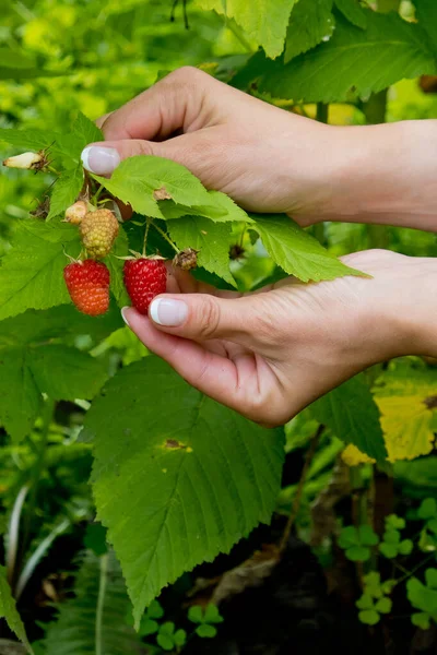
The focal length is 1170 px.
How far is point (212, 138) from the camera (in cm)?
50.6
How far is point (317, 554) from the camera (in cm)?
70.5
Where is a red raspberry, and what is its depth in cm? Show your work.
Location: (89, 286)
Edge pixels: (79, 262), (98, 313)
Size in the image = √((98 - 79)² + (313 - 262)²) = 54 px
Real size ≈ 2.1 cm
Depth = focal length × real size / size in the image = 1170 × 2.1 / 54 = 45.5 cm
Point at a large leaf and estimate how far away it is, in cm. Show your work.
Location: (176, 475)
Edge pixels: (158, 359), (189, 569)
Size in the image = √((189 - 158)² + (569 - 359)²) = 212 px
Real size ≈ 10.0 cm
Depth = focal length × real size / size in the image = 1170 × 10.0 / 212 = 55.2 cm
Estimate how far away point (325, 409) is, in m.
0.567
